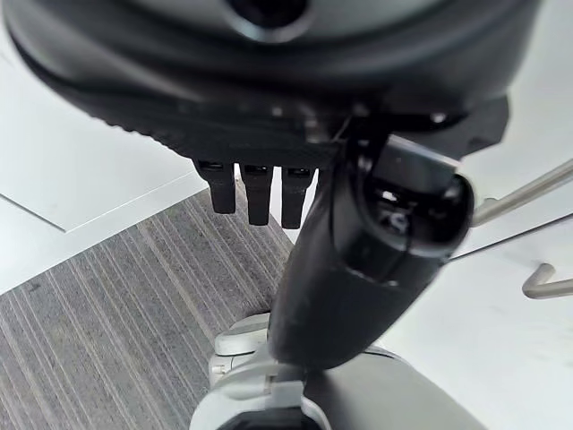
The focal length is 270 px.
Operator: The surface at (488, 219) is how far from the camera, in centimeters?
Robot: 18.3 cm
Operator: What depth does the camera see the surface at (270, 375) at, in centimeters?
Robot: 9.4 cm
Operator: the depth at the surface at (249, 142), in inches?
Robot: 2.6 in
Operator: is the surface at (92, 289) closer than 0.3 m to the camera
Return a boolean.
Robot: false
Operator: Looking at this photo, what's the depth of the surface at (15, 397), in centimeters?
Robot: 50.7 cm
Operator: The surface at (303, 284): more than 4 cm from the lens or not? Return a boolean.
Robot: true
